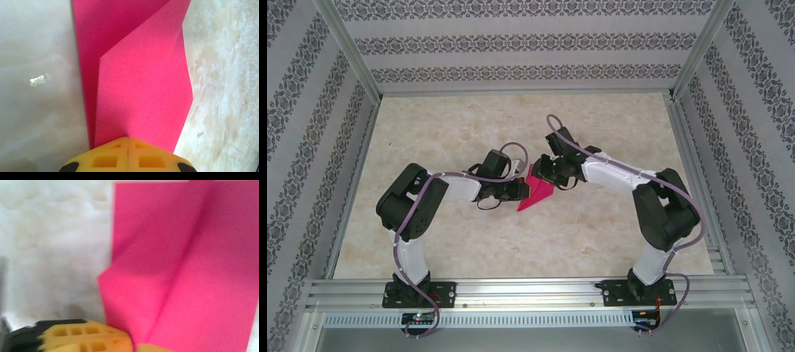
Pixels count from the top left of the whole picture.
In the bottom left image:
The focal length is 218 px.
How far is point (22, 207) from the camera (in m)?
0.20
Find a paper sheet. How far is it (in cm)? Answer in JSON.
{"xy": [196, 258], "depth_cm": 13.2}
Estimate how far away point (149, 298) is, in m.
0.15
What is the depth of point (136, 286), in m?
0.15
